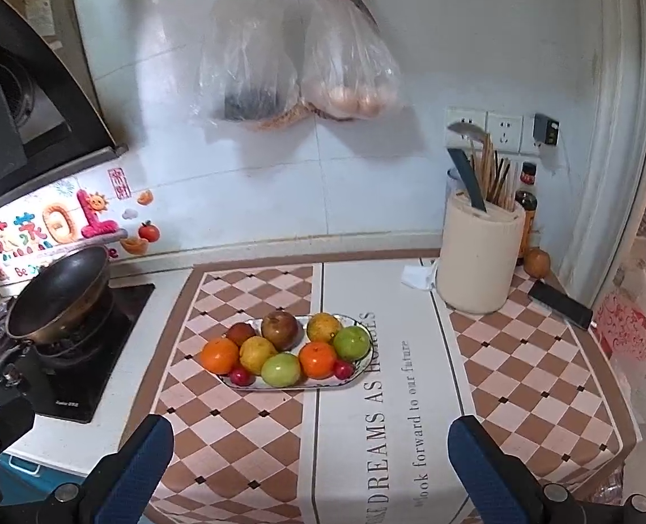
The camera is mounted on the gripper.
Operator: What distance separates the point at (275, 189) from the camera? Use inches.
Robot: Maybe 30.1 in.
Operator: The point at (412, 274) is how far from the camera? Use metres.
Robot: Estimated at 0.741 m.
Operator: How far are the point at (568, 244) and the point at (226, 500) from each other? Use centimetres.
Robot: 90.2 cm
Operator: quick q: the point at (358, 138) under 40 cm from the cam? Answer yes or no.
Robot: No.
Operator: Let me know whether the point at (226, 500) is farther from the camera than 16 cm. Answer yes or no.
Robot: Yes.
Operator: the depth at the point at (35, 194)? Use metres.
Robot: The point at (35, 194) sits about 0.719 m away.
